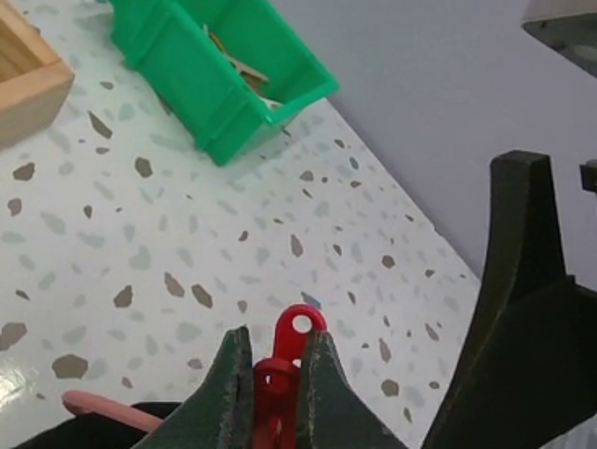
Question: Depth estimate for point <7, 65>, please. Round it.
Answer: Roughly 44 cm.

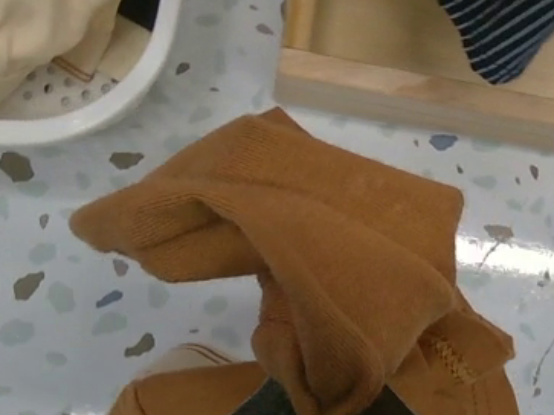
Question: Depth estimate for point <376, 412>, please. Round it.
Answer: Roughly 9 cm.

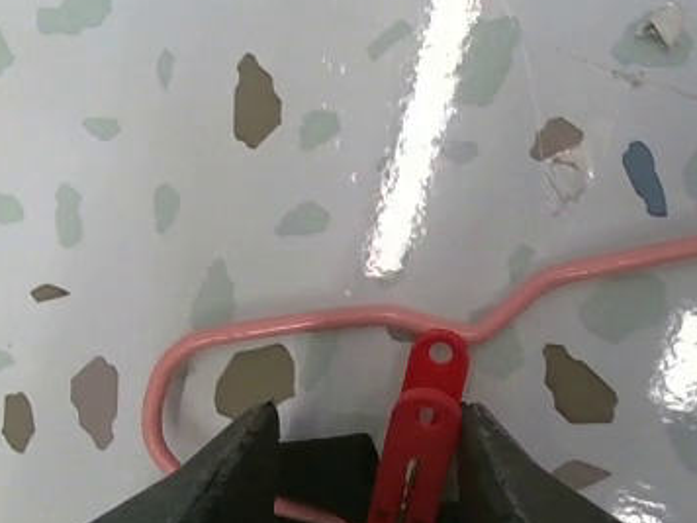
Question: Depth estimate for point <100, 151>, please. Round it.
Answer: Roughly 18 cm.

